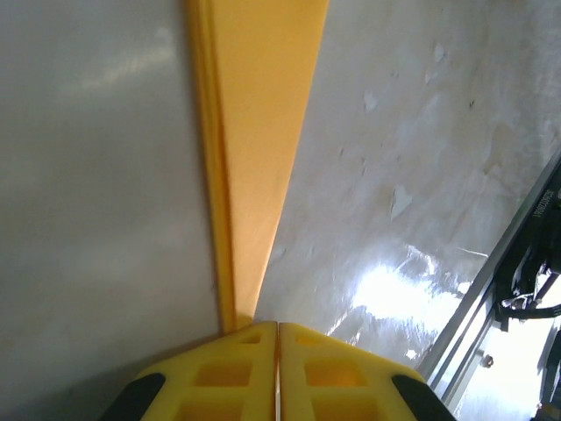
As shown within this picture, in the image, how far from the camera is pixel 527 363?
1.439ft

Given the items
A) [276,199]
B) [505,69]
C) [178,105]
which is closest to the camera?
[178,105]

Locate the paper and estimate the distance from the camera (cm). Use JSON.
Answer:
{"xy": [254, 132], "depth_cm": 7.6}

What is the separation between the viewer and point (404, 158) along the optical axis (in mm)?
126

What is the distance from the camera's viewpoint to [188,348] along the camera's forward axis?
77 mm

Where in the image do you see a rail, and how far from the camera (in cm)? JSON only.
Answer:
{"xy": [491, 289], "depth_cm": 24.8}

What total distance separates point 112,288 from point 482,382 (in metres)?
0.327

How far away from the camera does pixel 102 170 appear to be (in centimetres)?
5.8

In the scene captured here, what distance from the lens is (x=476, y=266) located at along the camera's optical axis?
21.2 cm

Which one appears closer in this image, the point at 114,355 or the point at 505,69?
the point at 114,355

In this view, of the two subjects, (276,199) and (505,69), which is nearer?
(276,199)

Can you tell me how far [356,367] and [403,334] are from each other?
0.327 ft

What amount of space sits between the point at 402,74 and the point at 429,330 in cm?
13.0

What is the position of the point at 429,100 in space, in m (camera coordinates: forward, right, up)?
(0.130, 0.059, 0.043)

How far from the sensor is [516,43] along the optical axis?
185 millimetres

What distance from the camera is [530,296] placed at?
0.273m

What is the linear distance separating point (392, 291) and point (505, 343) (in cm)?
25.9

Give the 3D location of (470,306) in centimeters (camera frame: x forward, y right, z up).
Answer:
(22.2, 12.7, -6.0)

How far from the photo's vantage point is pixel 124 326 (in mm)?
66
